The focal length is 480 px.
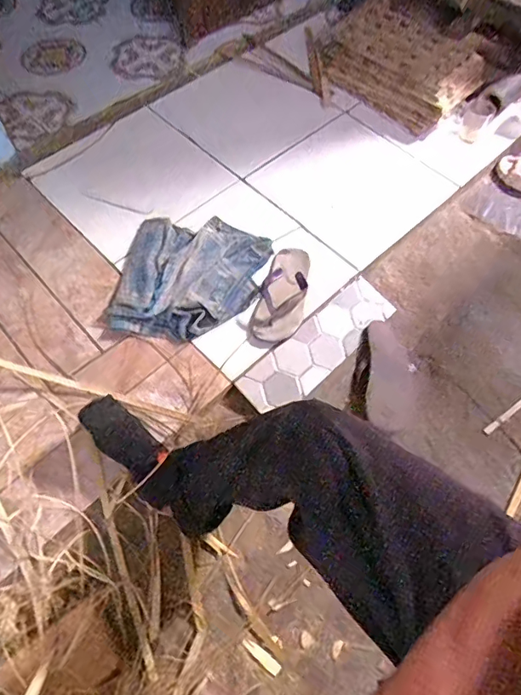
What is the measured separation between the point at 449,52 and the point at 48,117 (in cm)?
97.6

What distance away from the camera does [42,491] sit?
85.7 centimetres

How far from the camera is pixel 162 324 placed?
99.8 centimetres

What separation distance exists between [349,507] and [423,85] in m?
1.074

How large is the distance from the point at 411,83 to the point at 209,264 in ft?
2.201

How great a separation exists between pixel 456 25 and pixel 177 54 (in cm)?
76.0

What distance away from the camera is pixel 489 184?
47.95 inches

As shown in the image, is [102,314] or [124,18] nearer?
[102,314]

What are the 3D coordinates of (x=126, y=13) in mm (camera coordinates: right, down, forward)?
(-381, -950, 1378)

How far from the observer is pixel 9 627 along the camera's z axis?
0.783m

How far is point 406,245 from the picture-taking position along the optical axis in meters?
1.163

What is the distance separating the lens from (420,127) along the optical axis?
124.5 centimetres

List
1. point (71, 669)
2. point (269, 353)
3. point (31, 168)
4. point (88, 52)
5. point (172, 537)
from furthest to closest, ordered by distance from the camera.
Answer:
point (88, 52)
point (31, 168)
point (269, 353)
point (172, 537)
point (71, 669)

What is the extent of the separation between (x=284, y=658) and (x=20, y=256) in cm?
96.4

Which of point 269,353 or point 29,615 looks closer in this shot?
point 29,615

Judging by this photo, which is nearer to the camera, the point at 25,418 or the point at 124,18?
the point at 25,418

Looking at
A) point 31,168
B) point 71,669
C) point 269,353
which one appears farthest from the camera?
point 31,168

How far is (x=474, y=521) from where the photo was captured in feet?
1.541

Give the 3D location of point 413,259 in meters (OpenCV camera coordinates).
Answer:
(0.365, -0.210, 1.158)

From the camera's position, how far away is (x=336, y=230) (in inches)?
62.94

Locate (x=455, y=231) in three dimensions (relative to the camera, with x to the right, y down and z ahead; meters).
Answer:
(0.478, -0.286, 1.192)

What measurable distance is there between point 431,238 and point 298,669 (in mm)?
950

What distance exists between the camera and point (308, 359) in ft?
3.261
